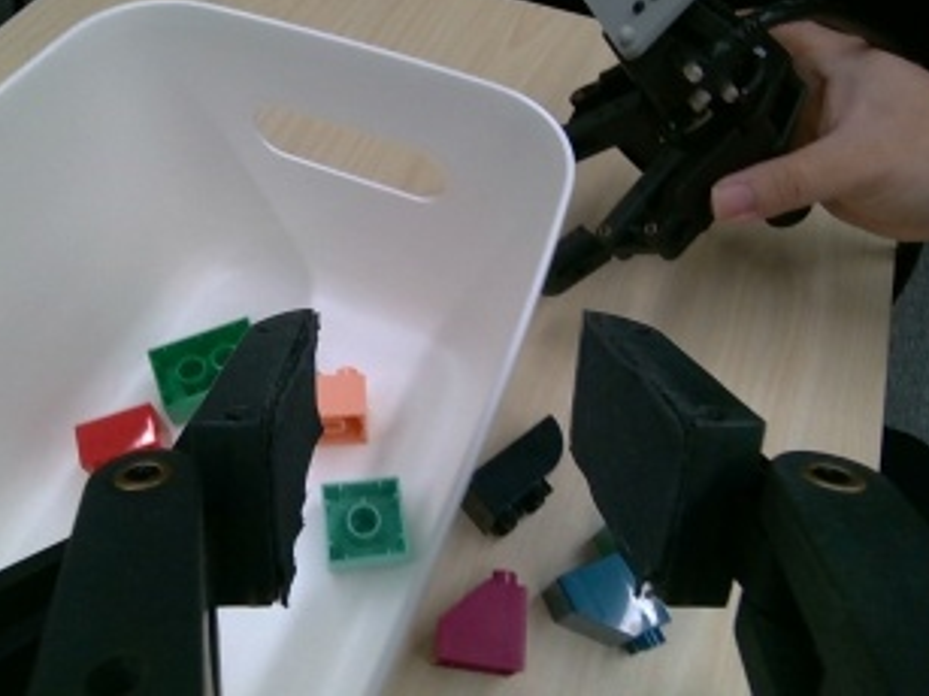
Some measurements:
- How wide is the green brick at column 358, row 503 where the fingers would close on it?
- Just about 1.2 in.
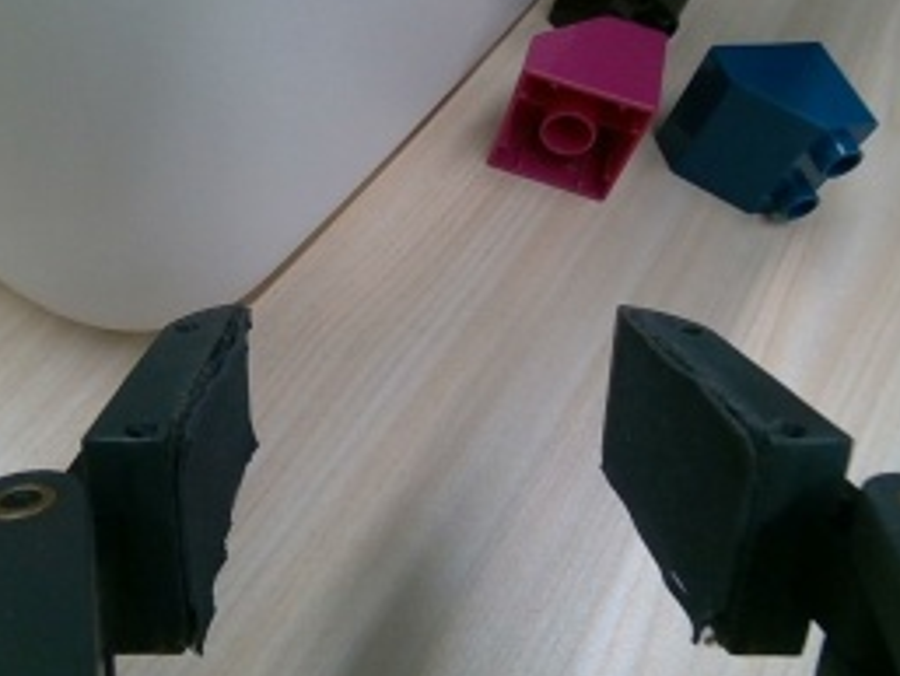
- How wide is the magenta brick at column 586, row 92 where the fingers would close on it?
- Just about 1.2 in.
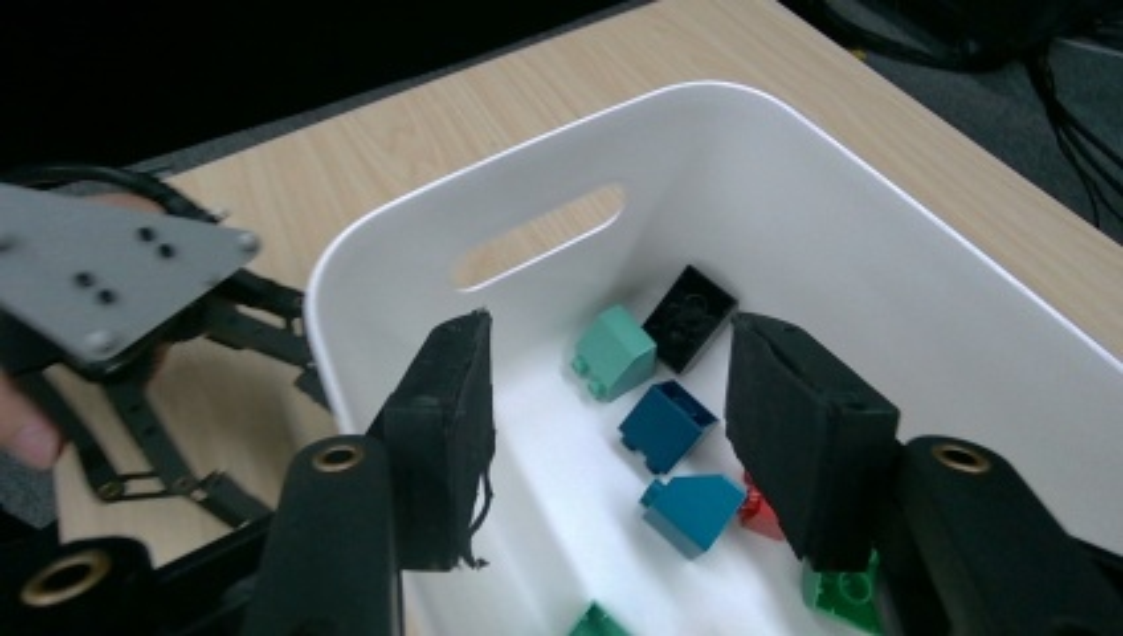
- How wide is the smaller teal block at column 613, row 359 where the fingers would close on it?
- Just about 1.6 in.
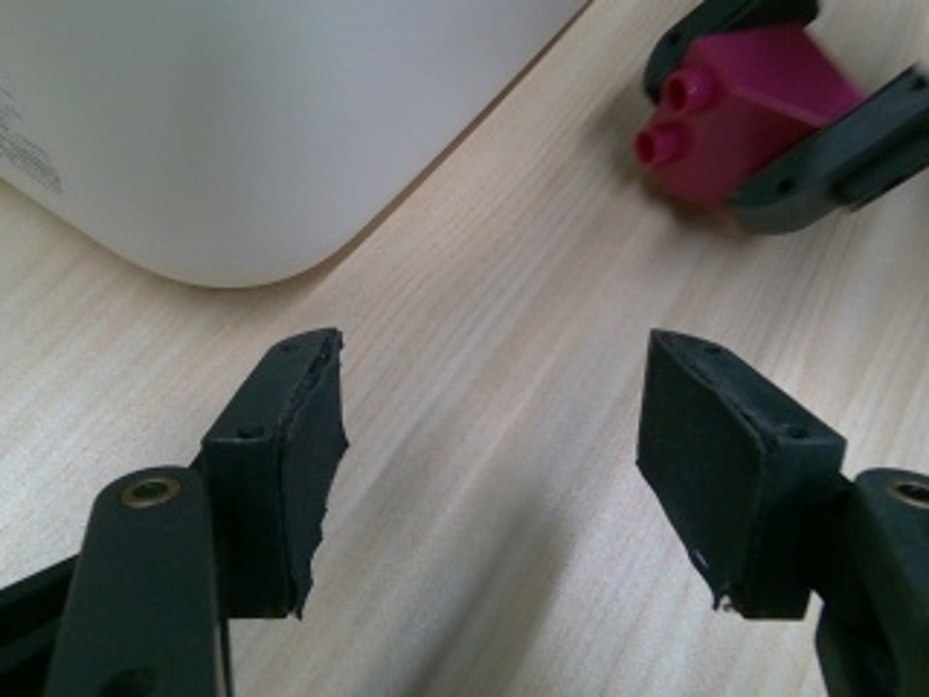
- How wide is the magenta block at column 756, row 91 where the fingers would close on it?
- Just about 1.2 in.
